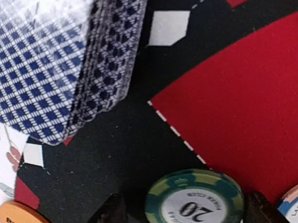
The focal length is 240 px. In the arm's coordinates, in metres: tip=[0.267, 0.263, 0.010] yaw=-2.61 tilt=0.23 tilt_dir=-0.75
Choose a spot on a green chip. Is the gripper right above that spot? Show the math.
Green chip: pixel (195, 204)
Going straight down, the gripper lands at: (185, 204)
Error right in the image ≈ 0.004 m
Error up in the image ≈ 0.005 m
Image right, in the arm's axes = (cos(yaw), sin(yaw)) = (cos(-2.61), sin(-2.61)) = (-0.862, -0.507)
Image up, in the arm's axes = (-sin(yaw), cos(yaw)) = (0.507, -0.862)
Move = error right × image right + error up × image up = 0.004 × (-0.862, -0.507) + 0.005 × (0.507, -0.862) = (-0.001, -0.006) m
Target = tip + move = (0.267, 0.263) + (-0.001, -0.006) = (0.266, 0.257) m
Distance to move = √((-0.001)² + (-0.006)²) = 0.006 m
Lined up (within 0.02 m)? 0.006 < 0.02, so yes
